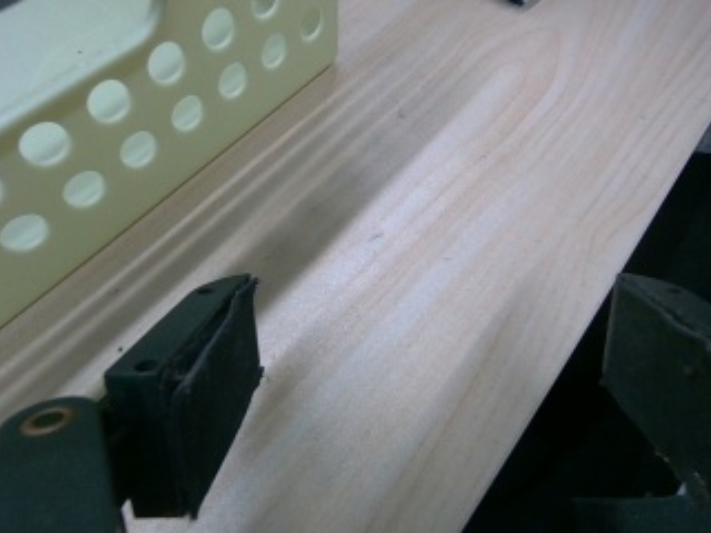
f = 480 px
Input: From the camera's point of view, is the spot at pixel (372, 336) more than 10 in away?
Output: No.
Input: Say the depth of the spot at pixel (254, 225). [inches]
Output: Roughly 5.3 in from the viewpoint.
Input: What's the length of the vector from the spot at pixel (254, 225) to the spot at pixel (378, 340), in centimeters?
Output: It comes to 4.7 cm.
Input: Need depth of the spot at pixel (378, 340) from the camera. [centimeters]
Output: That's 11.9 cm.
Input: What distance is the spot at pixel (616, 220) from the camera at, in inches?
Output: Its depth is about 5.3 in.
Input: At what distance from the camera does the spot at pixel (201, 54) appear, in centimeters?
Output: It's roughly 11.5 cm from the lens.
